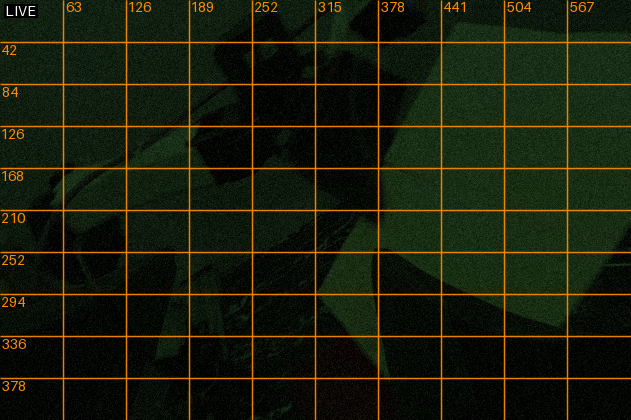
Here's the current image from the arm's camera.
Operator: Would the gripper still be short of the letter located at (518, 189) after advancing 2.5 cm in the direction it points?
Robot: yes
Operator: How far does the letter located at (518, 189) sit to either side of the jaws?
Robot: 12.6 cm right
